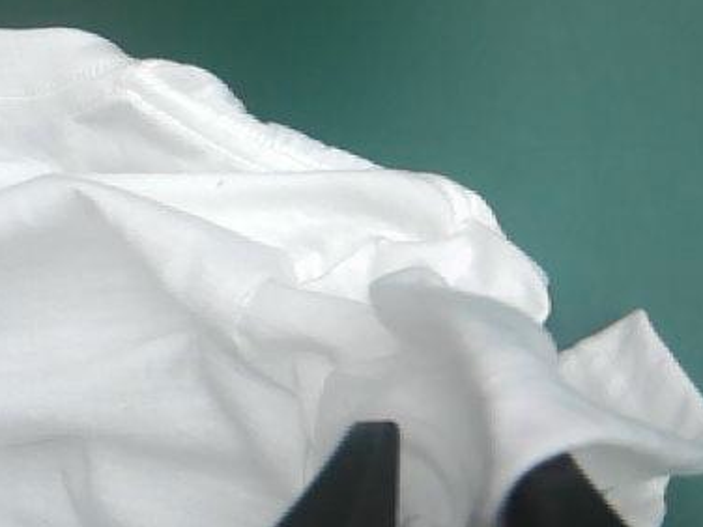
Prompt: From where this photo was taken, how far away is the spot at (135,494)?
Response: 230 millimetres

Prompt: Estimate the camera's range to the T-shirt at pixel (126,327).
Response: 236 millimetres

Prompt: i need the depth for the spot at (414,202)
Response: 231 millimetres

